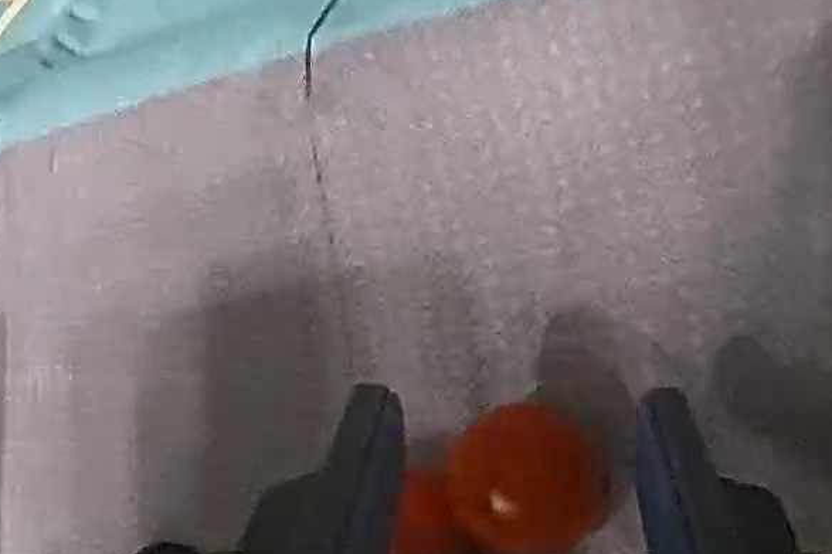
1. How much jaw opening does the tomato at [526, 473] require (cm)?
2.8 centimeters
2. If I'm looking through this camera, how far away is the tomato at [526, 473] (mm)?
141 millimeters
